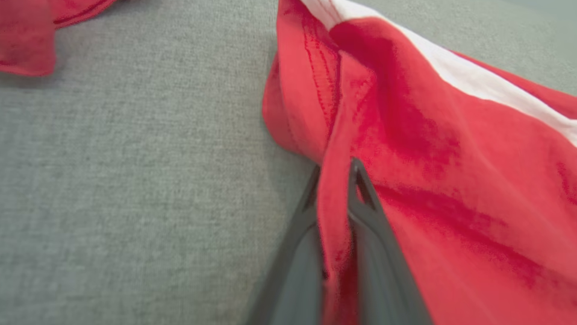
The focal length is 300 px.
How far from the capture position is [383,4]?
211 mm

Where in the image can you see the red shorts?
(482, 185)

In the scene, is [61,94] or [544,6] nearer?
[61,94]

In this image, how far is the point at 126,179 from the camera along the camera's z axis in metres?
0.11

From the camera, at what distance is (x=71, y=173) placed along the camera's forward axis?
0.11 meters

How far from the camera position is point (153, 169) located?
0.11 m

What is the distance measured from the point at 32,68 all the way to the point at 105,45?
33 millimetres

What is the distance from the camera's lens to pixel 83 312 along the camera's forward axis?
0.09m

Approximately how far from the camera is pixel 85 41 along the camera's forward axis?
13.9 cm

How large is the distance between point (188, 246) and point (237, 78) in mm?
79

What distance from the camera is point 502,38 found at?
227 millimetres

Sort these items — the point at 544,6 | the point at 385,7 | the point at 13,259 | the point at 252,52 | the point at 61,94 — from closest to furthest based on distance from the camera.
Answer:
the point at 13,259 < the point at 61,94 < the point at 252,52 < the point at 385,7 < the point at 544,6

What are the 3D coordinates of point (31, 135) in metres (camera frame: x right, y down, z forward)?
(-0.092, -0.010, 0.113)

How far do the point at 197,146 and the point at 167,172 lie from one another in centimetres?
1.5

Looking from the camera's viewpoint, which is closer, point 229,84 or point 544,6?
point 229,84

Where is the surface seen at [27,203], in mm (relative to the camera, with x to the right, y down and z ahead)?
(-84, 13, 102)

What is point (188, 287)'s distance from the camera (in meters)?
0.10
